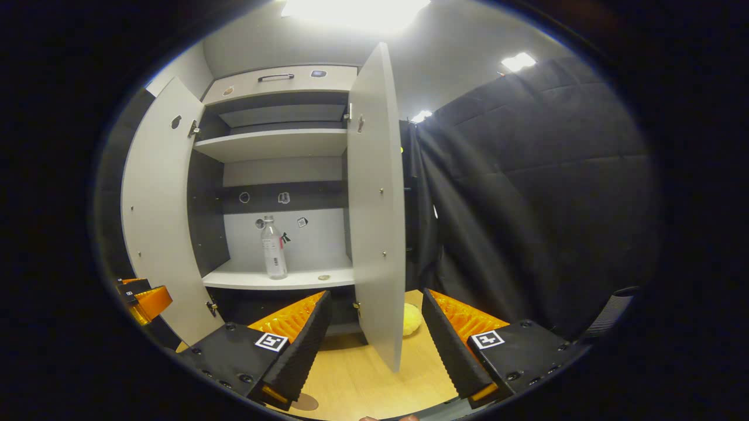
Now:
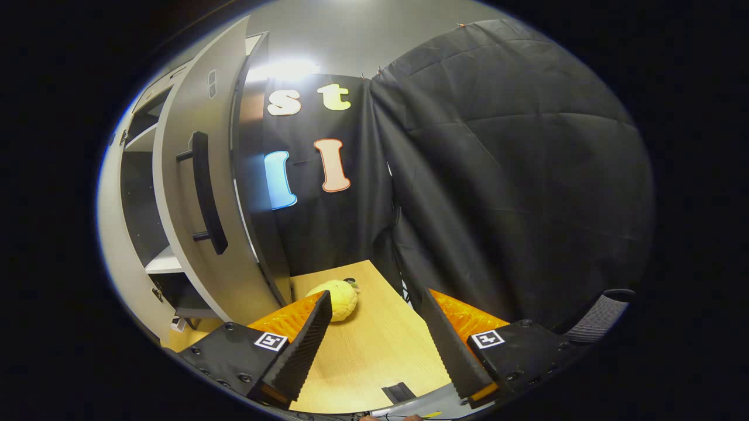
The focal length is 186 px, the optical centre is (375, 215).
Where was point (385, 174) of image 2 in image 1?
[432, 217]
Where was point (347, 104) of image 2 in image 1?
[401, 149]
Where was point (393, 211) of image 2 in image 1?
[437, 250]
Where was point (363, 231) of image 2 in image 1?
[410, 268]
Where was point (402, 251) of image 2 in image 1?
[443, 283]
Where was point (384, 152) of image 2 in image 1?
[431, 196]
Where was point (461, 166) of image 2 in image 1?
[501, 209]
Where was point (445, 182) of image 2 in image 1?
[486, 223]
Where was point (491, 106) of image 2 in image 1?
[525, 160]
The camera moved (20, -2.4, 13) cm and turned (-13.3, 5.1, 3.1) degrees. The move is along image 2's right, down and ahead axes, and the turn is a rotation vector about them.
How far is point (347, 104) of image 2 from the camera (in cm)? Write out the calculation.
Same point in image 1: (401, 149)
Lens distortion: too large to triangulate
Depth ≈ 95.6 cm
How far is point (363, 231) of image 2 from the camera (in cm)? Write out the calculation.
Same point in image 1: (410, 268)
Lens distortion: too large to triangulate
Depth ≈ 104.5 cm
